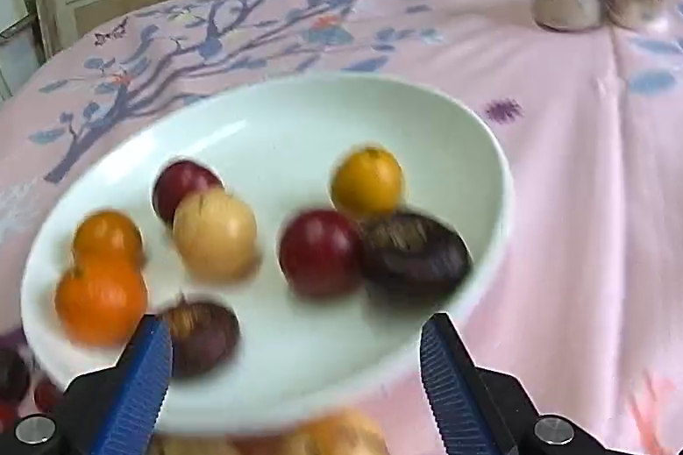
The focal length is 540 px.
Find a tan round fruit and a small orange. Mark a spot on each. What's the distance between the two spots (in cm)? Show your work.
Tan round fruit: at (214, 226), depth: about 25.3 cm
Small orange: at (102, 297), depth: about 22.9 cm
Offset across the image: about 5.8 cm
Depth offset = 25.3 - 22.9 = 2.4 cm
Total distance = sqrt(offset across the image^2 + depth offset^2) = sqrt(5.8^2 + 2.4^2) = 6.3 cm
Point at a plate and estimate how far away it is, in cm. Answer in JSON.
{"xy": [273, 139], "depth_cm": 35.6}
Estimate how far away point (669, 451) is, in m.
0.143
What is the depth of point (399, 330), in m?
0.213
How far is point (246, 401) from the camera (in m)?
0.207
